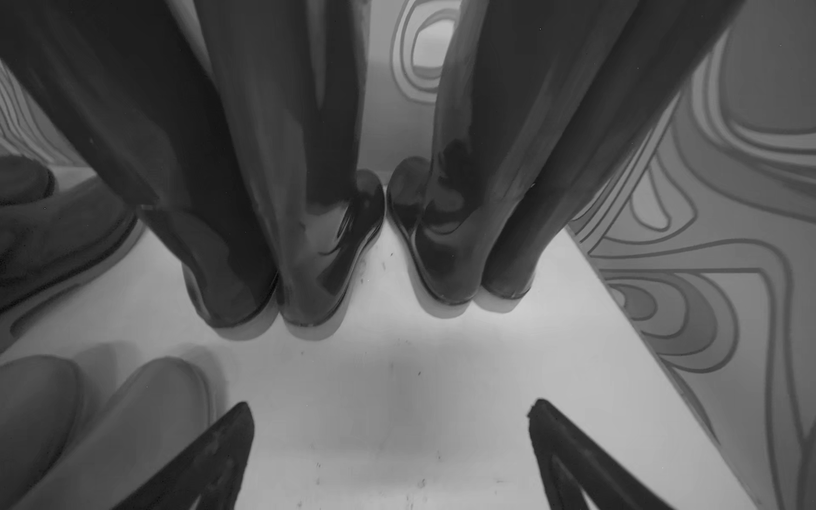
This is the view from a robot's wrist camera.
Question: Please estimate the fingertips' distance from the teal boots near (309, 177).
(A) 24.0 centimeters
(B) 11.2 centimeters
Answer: (B)

